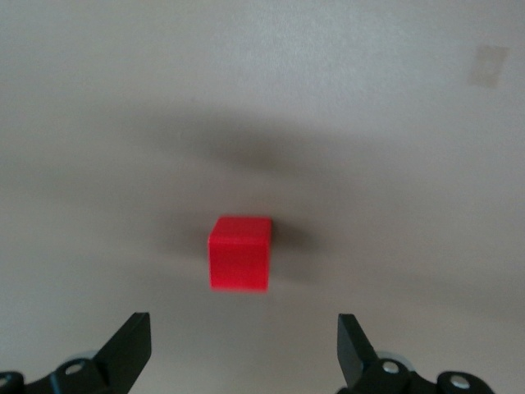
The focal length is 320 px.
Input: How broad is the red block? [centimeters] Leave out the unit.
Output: 4.7
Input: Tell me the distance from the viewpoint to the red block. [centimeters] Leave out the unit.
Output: 24.7
